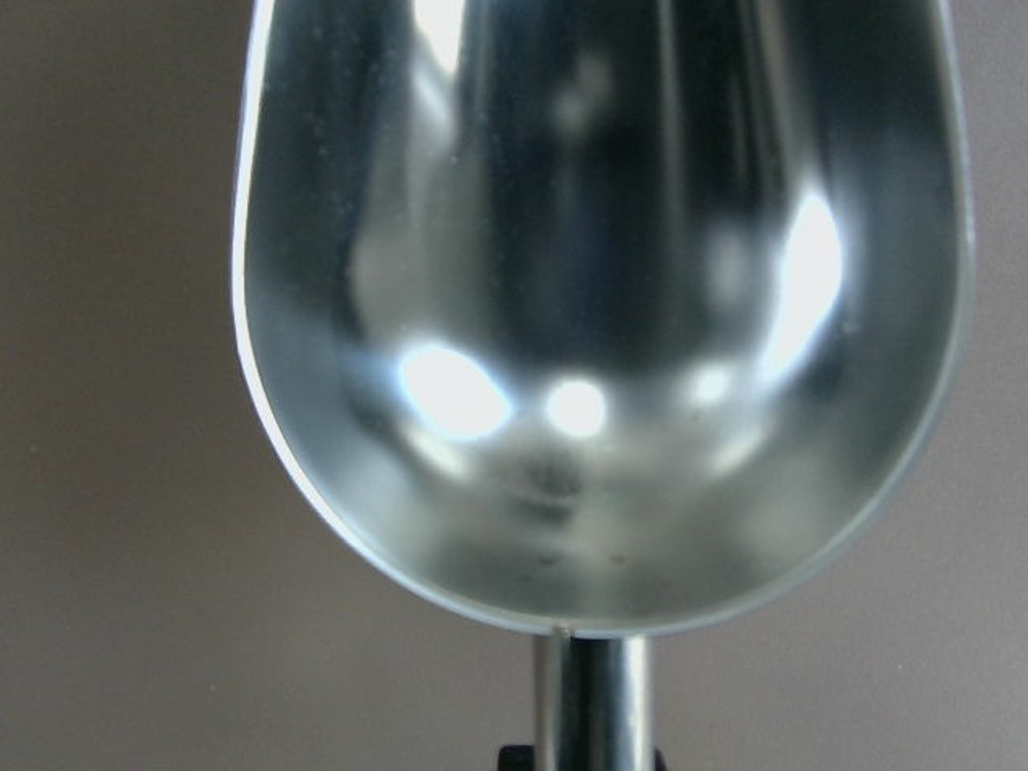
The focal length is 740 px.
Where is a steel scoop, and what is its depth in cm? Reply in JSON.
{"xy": [601, 277], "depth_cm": 13.7}
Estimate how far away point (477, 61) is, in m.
0.13
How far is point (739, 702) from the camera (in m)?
0.21
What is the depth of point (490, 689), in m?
0.21
